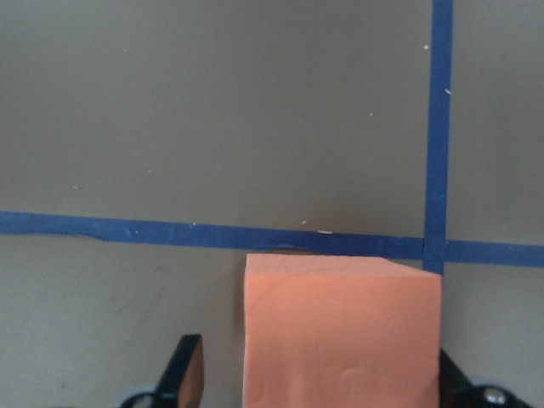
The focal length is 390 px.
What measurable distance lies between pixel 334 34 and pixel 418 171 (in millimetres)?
72

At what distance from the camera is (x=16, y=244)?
16.6 cm

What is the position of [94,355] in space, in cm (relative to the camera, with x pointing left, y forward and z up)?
(7.5, 16.6, -6.3)

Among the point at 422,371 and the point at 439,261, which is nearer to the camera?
the point at 422,371

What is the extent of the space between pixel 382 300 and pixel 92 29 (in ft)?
0.530

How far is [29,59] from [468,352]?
23.1 cm

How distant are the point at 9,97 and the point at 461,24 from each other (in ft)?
0.665

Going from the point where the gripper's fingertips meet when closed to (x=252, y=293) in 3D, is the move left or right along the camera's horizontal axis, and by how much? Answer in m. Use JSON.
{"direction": "left", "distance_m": 0.018}

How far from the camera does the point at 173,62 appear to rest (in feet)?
0.565

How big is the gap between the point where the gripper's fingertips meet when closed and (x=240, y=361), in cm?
2.9

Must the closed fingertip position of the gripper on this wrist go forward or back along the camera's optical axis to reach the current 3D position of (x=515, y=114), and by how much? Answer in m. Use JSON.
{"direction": "forward", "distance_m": 0.021}

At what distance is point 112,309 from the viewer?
16.7 centimetres

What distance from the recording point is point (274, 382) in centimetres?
11.1

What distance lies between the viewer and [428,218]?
0.580 ft

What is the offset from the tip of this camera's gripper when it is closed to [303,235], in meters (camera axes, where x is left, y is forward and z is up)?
(-0.001, 0.013, 0.045)

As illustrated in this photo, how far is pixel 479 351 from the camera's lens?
176 millimetres

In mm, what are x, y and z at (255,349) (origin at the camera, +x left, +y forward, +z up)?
(5, 111, -41)

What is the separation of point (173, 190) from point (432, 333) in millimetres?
114

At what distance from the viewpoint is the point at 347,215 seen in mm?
175

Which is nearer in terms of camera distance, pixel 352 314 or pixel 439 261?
pixel 352 314

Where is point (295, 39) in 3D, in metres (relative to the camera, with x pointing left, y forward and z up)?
(-0.010, 0.176, 0.074)

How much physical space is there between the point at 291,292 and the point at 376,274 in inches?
1.03

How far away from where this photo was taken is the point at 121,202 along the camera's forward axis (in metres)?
0.169

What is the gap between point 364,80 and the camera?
0.177 metres

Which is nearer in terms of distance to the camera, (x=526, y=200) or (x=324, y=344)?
(x=324, y=344)
